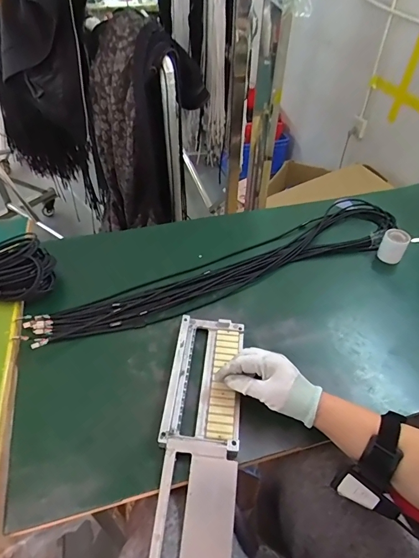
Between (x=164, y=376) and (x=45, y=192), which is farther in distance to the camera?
(x=45, y=192)

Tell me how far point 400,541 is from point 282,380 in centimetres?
22.8

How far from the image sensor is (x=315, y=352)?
23.05 inches

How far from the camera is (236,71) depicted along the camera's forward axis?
3.490 feet

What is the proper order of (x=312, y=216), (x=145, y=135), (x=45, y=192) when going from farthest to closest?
(x=45, y=192) → (x=145, y=135) → (x=312, y=216)

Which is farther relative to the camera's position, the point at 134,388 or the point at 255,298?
the point at 255,298

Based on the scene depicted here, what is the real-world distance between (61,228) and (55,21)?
1.31 meters

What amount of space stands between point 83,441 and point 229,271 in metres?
0.37

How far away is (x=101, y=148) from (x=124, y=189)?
5.19 inches

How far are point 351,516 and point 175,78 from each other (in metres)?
0.91

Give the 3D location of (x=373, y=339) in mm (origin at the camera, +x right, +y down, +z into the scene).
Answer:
(265, 98, 604)

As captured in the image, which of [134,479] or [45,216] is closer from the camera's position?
[134,479]

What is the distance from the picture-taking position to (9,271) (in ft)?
2.00

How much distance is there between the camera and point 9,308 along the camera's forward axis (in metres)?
0.60

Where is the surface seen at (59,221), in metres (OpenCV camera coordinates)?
(-0.806, -0.310, 2.001)

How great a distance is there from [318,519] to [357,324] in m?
0.30

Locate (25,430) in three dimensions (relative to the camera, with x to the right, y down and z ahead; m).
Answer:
(-0.237, 0.196, 0.482)

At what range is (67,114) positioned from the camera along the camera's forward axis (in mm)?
1019

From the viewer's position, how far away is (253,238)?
0.87 meters

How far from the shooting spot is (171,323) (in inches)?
23.87

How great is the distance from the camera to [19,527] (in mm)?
406

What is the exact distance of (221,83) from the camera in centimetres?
110.6

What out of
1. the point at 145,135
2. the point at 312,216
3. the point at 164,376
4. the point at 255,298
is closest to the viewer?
the point at 164,376
